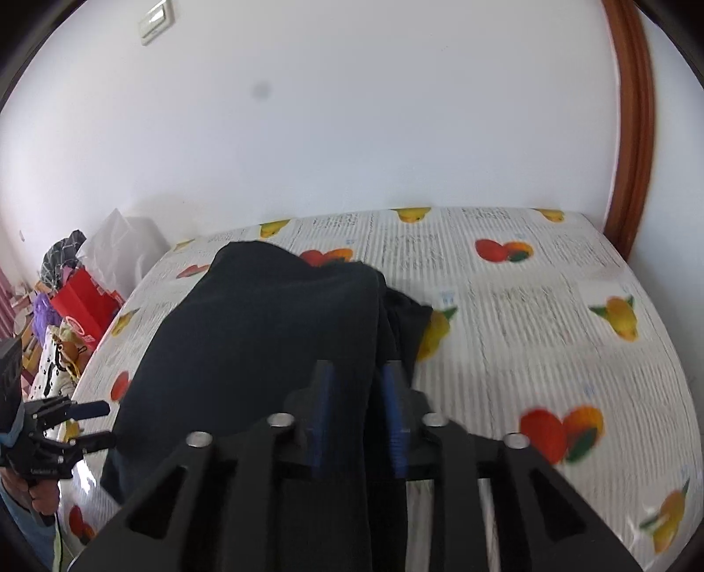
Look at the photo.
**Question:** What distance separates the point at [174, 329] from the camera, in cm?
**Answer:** Its depth is about 21.9 centimetres.

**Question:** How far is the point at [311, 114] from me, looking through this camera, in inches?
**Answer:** That's 13.6 inches.

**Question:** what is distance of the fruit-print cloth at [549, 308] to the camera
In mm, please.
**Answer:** About 231 millimetres.

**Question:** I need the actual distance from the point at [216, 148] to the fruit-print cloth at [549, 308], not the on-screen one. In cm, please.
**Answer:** About 56.0 centimetres, straight-line.

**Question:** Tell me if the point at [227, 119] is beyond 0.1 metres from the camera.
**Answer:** Yes

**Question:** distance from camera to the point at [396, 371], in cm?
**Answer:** Maybe 10.1 centimetres.

